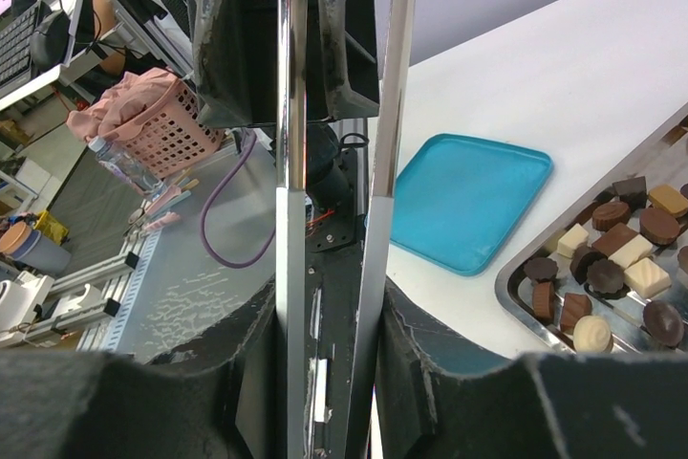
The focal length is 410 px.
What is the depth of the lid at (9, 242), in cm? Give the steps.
Real size ≈ 23.7 cm
Opposite edges: (1, 253), (25, 224)
Apparent size = √((25 − 1)² + (253 − 224)²) = 38 px
Distance from the camera = focal length × real size / apparent size = 410 × 23.7 / 38 = 255.7 cm
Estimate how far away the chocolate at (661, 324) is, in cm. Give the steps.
Real size ≈ 2.6 cm
Opposite edges: (651, 335), (676, 311)
Apparent size = √((676 − 651)² + (335 − 311)²) = 35 px
Distance from the camera = focal length × real size / apparent size = 410 × 2.6 / 35 = 30.5 cm
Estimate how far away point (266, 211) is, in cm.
71.7
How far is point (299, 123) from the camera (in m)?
0.099
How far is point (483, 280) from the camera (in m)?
0.443
